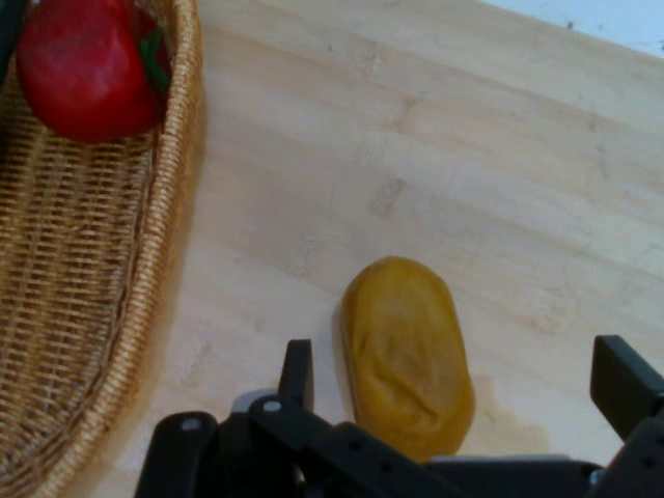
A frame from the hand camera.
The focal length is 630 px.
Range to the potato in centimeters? 25.0
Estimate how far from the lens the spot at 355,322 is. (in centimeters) 25.9
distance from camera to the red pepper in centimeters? 29.2
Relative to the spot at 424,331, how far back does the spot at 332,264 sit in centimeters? 7.0
